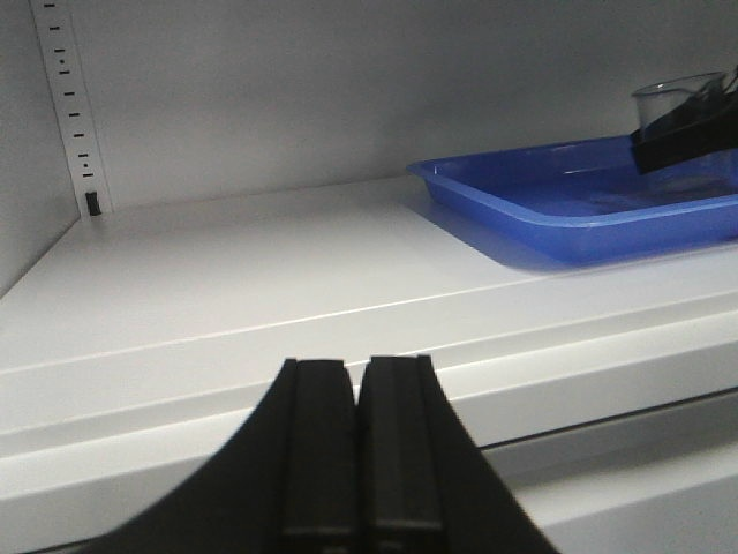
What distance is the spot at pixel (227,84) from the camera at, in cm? 57.5
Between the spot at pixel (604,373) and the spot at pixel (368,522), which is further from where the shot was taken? spot at pixel (604,373)
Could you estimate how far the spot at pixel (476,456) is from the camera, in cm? 8.4
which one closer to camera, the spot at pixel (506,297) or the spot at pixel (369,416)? spot at pixel (369,416)
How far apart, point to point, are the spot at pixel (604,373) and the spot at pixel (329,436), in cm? 18.2
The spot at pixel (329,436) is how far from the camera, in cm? 8.8
